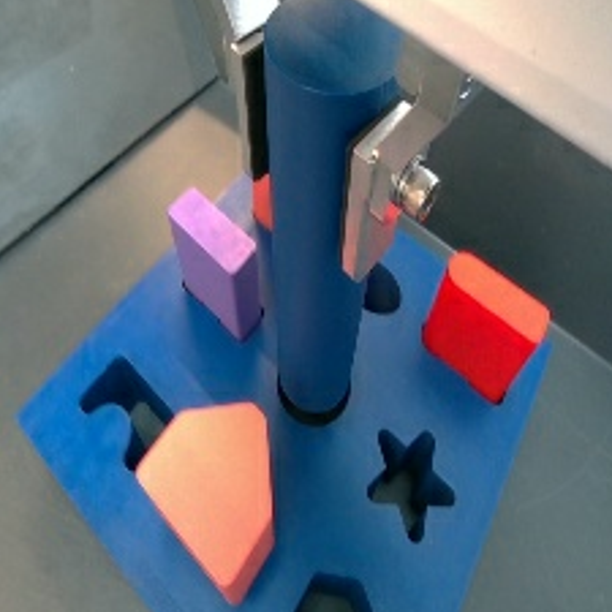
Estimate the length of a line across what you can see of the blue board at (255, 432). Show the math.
Real size ≈ 27.5 cm
Edge pixels: (25, 432), (520, 432)
Apparent size = 520 − 25 = 495 px
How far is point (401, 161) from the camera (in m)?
0.102
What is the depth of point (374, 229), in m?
0.127
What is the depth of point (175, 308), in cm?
27.0
